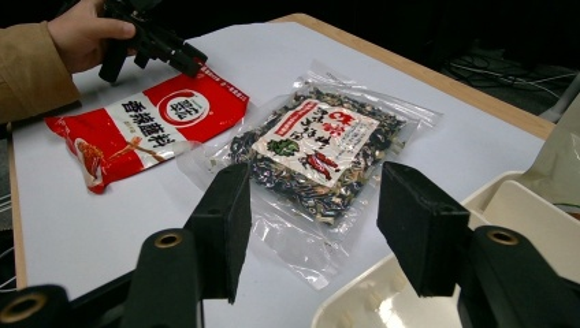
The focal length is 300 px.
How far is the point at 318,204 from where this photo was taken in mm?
273

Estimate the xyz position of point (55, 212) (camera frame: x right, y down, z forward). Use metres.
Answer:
(-0.234, 0.048, 0.294)

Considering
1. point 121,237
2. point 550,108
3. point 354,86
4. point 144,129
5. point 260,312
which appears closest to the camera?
point 260,312

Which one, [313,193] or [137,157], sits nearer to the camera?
[313,193]

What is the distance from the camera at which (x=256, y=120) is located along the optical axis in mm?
358

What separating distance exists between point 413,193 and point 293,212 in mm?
194

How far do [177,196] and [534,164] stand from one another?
311mm

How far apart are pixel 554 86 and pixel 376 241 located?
1.947 m

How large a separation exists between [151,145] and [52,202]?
11.1 centimetres

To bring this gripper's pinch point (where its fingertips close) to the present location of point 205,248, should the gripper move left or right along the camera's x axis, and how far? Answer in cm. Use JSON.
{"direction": "left", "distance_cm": 2.9}

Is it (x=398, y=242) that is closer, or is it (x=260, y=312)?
(x=398, y=242)

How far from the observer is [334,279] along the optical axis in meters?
0.236

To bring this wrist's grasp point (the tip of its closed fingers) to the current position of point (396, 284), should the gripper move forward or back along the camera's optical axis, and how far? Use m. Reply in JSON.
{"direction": "forward", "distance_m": 0.107}

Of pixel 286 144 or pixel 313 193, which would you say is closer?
pixel 313 193

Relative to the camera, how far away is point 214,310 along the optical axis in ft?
0.732

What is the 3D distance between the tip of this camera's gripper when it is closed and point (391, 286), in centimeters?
15.1

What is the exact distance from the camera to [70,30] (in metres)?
0.360

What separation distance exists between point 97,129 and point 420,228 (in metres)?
0.381

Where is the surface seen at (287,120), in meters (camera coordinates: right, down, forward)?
(-0.002, -0.051, 0.351)

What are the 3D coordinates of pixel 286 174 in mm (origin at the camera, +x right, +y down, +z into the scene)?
(-3, 10, 296)

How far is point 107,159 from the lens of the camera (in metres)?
0.317

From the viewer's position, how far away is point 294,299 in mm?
227

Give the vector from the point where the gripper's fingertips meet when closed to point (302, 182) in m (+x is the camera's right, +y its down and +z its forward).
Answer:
(0.004, 0.011, 0.177)

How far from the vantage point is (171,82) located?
0.442 meters

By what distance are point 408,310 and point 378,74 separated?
0.341 m

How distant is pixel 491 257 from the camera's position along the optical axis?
0.194 ft

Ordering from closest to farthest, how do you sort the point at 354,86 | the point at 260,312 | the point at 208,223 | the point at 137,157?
the point at 208,223 → the point at 260,312 → the point at 137,157 → the point at 354,86
